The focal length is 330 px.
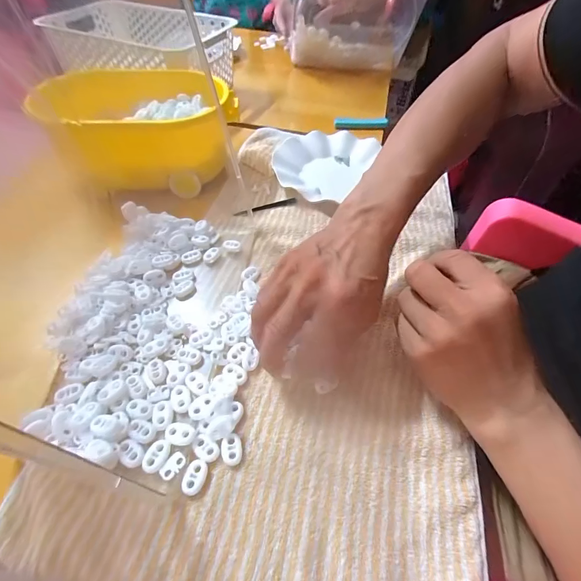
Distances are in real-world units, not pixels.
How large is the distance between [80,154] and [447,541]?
0.496 m

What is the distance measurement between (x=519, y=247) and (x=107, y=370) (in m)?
0.541

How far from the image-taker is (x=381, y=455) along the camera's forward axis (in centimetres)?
25.5

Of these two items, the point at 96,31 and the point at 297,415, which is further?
the point at 96,31

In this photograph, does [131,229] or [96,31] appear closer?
[131,229]

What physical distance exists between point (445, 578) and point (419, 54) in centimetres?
192.5

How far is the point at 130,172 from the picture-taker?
415 mm

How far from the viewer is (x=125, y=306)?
315 millimetres

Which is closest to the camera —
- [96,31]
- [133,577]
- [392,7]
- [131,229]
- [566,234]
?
[133,577]

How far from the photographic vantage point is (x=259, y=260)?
15.13 inches

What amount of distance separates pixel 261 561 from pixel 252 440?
0.241 feet

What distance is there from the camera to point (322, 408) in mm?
276

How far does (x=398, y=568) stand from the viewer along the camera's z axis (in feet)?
0.702

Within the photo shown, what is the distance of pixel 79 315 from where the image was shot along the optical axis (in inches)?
12.12

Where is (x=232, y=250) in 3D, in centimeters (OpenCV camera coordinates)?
(-6.6, -4.6, 38.1)

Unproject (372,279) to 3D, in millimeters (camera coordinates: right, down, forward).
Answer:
(61, -8, 249)

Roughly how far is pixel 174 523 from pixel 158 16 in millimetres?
844

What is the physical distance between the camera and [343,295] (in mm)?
231

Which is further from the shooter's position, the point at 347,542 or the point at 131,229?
the point at 131,229

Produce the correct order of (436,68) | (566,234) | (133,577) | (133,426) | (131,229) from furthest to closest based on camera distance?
(436,68), (566,234), (131,229), (133,426), (133,577)

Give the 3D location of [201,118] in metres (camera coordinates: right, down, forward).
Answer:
(-0.100, -0.192, 0.375)

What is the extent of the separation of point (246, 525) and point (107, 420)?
12.5 centimetres

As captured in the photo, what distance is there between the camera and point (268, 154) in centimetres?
52.1
